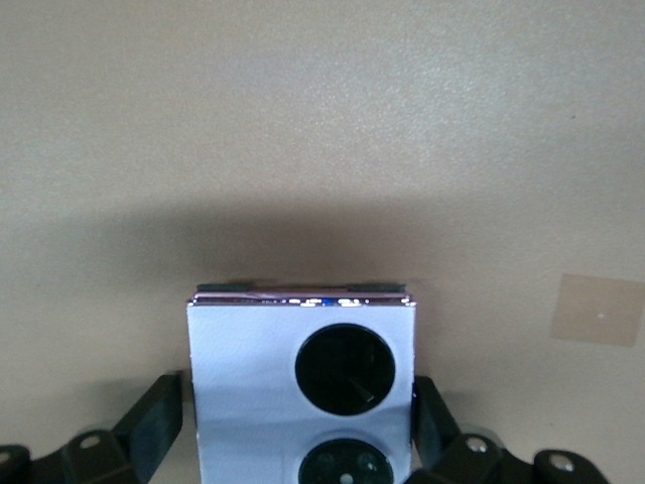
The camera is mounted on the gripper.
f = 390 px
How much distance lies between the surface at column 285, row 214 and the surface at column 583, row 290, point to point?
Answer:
0.107 m
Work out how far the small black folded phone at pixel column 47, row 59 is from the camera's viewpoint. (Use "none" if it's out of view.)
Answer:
none
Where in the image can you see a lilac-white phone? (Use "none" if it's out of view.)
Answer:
column 303, row 388
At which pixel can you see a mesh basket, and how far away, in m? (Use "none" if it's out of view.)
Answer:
none
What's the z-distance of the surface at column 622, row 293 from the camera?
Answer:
0.135 m
